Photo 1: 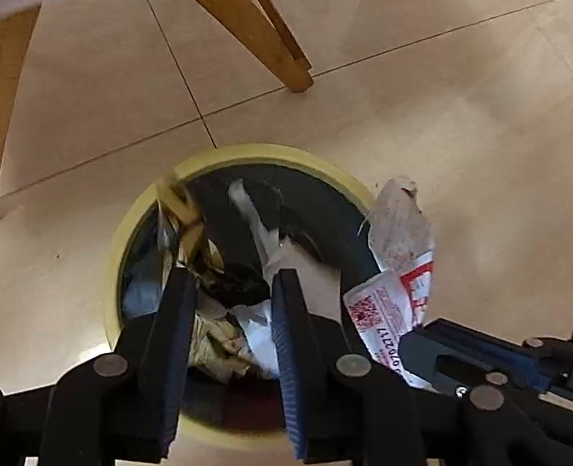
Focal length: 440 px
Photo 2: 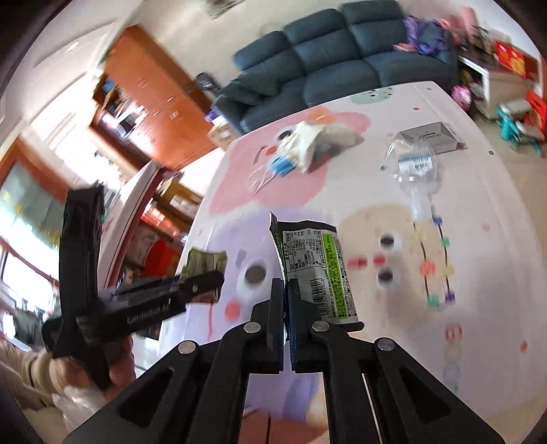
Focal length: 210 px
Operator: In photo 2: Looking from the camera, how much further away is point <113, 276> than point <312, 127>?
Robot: 0.613 m
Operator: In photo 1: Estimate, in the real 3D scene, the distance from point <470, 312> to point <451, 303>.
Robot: 0.036 m
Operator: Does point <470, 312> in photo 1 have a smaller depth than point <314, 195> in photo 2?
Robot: no
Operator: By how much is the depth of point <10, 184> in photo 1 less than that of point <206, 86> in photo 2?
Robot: 1.607 m
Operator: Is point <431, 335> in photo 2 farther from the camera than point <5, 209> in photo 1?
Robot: no
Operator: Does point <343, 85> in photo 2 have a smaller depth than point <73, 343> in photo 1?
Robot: no
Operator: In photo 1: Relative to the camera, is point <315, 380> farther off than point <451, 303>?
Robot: no
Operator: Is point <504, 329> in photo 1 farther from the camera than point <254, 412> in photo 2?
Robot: yes
